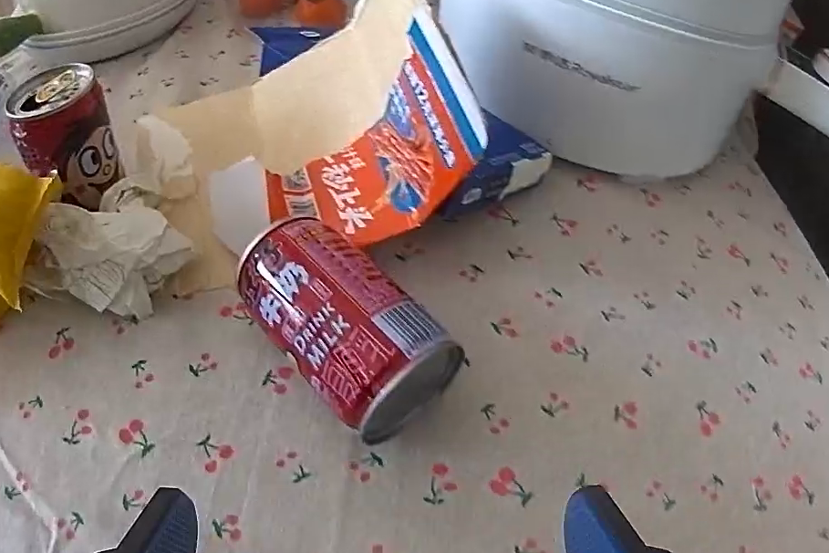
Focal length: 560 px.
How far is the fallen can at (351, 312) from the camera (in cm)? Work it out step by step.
Actual size ≈ 4.6 cm
Endpoints: (296, 365), (388, 277)
Size in pixels = √((388 − 296)² + (365 − 277)²) = 127 px
Depth = focal length × actual size / size in pixels = 560 × 4.6 / 127 = 20.3 cm
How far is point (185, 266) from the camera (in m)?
0.261
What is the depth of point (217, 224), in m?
0.257
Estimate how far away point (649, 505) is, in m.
0.210
